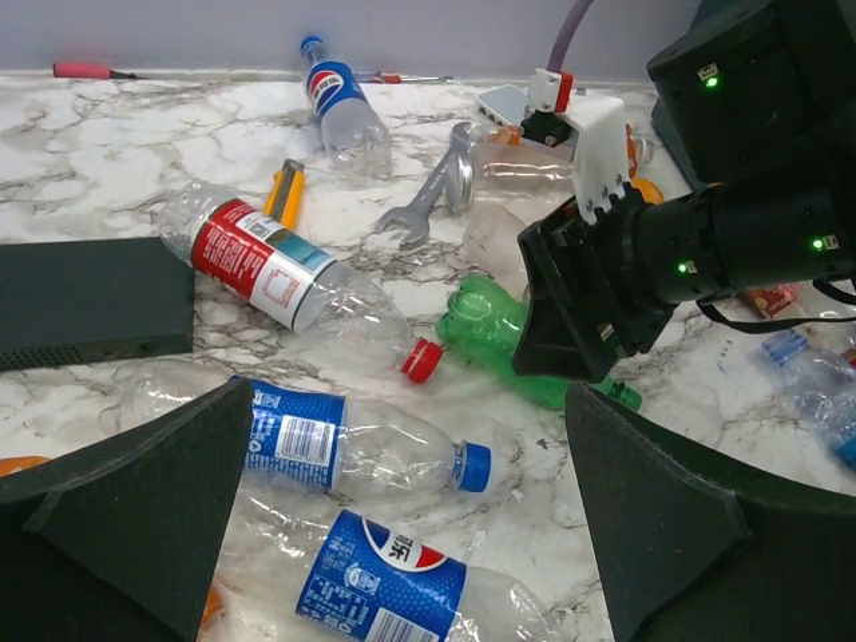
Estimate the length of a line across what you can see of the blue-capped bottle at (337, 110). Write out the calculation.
Actual size: about 5.1 cm
Edge pixels: (319, 120), (364, 97)
Size in the image = sqrt((364 - 319)^2 + (120 - 97)^2) = 51 px
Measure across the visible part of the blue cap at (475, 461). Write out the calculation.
Actual size: about 2.9 cm
Edge pixels: (474, 491), (477, 445)
Size in the image = sqrt((477 - 474)^2 + (491 - 445)^2) = 46 px
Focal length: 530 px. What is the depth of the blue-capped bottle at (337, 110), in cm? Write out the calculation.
Depth = focal length * actual size / size in the image = 530 * 5.1 / 51 = 53.0 cm
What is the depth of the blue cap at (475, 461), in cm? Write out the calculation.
Depth = focal length * actual size / size in the image = 530 * 2.9 / 46 = 33.4 cm
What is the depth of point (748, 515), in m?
0.06
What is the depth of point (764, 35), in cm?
19.2
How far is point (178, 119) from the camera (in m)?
0.55
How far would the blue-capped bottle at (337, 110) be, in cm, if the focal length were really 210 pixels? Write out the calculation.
Depth = focal length * actual size / size in the image = 210 * 5.1 / 51 = 21.0 cm
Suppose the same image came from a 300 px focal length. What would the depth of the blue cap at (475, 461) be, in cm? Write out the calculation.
Depth = focal length * actual size / size in the image = 300 * 2.9 / 46 = 18.9 cm
